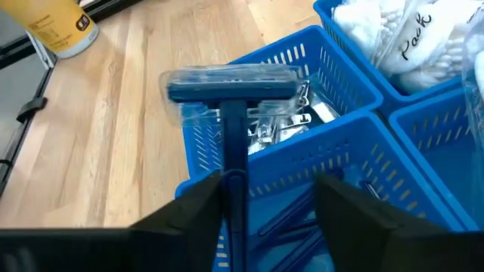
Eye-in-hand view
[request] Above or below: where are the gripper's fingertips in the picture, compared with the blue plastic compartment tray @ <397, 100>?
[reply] Below.
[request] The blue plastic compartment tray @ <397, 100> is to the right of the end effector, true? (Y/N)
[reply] Y.
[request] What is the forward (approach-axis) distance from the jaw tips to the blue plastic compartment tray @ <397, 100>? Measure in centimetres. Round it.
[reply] Approx. 7 centimetres.
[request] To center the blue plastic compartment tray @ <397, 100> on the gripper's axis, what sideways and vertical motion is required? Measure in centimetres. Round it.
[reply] 9 centimetres right, then 2 centimetres up.
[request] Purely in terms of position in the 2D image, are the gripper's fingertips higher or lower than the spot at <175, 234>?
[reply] Higher.
